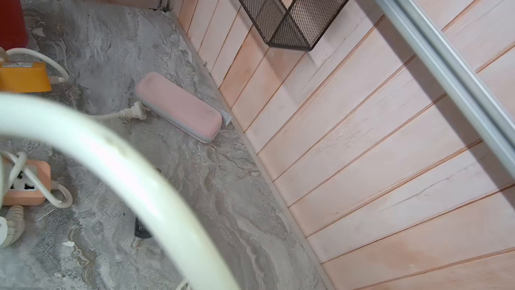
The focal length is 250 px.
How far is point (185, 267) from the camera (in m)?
0.05
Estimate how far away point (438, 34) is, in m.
0.31
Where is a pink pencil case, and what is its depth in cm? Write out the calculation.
Pixel: (186, 112)
Endpoints: (169, 121), (187, 92)
Size in the image = √((187 - 169)² + (121 - 92)²) = 34 px
Physical size ≈ 7.1 cm
Distance = focal length · physical size / size in the image = 250 · 7.1 / 34 = 52.2 cm
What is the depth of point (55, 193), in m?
0.36
